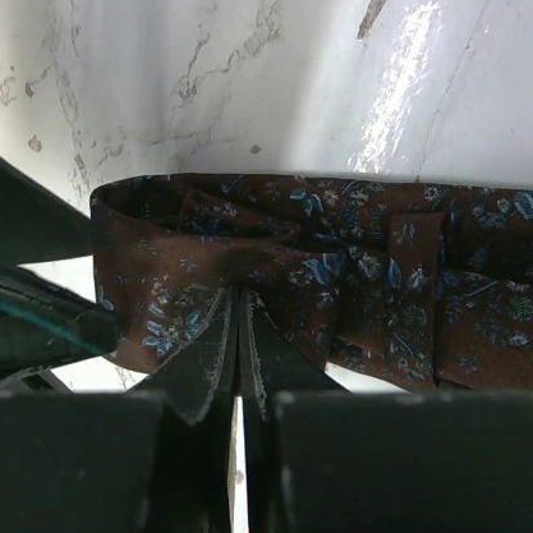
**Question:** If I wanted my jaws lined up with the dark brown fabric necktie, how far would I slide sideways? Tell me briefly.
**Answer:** 0.045 metres right, roughly.

